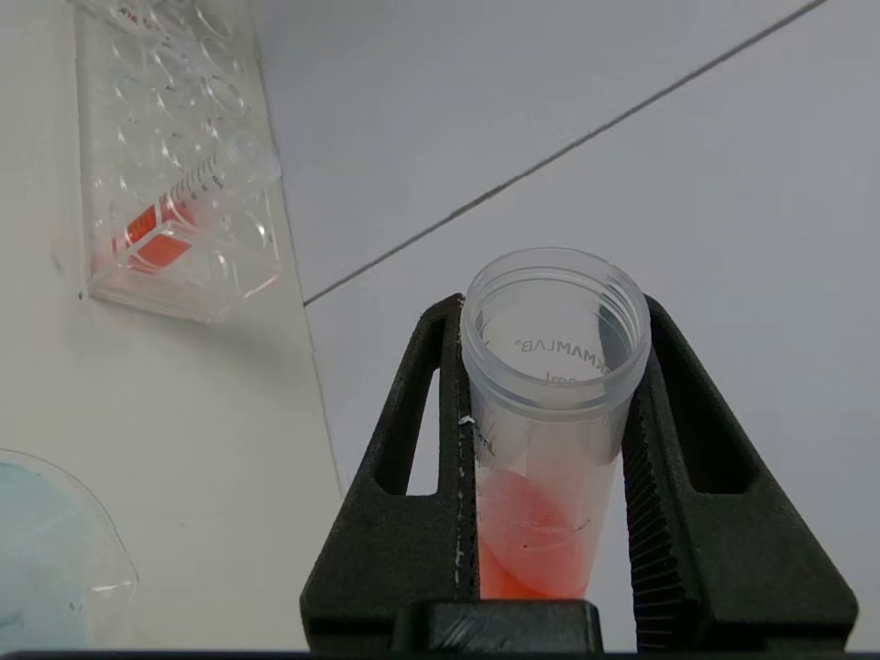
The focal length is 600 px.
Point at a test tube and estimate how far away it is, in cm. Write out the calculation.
Location: (236, 172)
Opposite edges: (128, 258), (267, 145)
Apparent size = sqrt((267 - 128)^2 + (258 - 145)^2) = 179 px
Real size: about 10.1 cm
Depth = focal length * real size / apparent size = 600 * 10.1 / 179 = 33.9 cm
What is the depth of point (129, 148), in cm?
40.0
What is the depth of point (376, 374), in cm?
44.9
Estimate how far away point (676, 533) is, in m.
0.08
